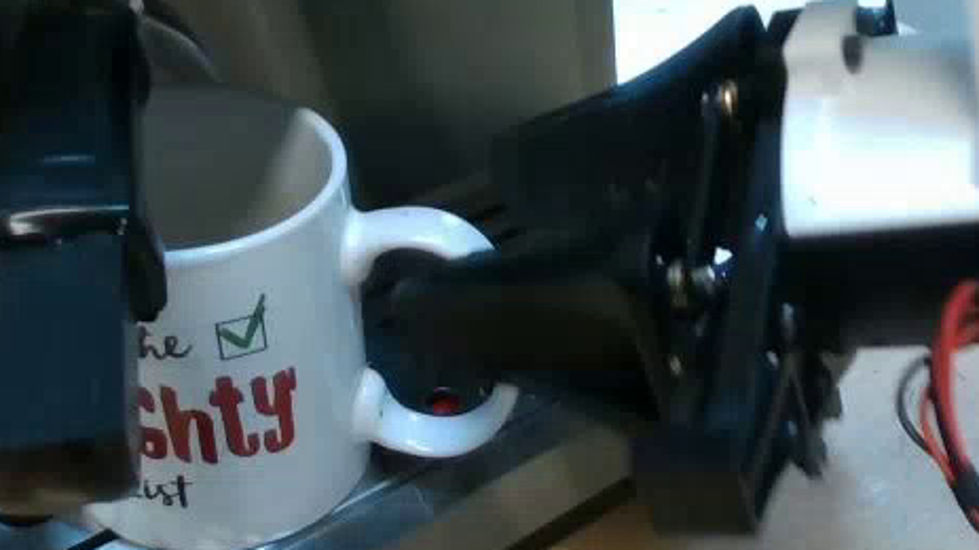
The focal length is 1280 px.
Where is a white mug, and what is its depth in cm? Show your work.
Location: (263, 405)
Opposite edges: (290, 531), (345, 154)
Size in pixels = √((345 − 290)² + (531 − 154)²) = 381 px
Actual size ≈ 10.0 cm
Distance = focal length × actual size ÷ size in pixels = 1280 × 10.0 ÷ 381 = 33.6 cm
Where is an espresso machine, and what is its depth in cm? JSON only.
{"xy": [432, 30], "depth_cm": 42.6}
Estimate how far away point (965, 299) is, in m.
0.24
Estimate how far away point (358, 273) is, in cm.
31.6
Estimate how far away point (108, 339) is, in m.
0.19
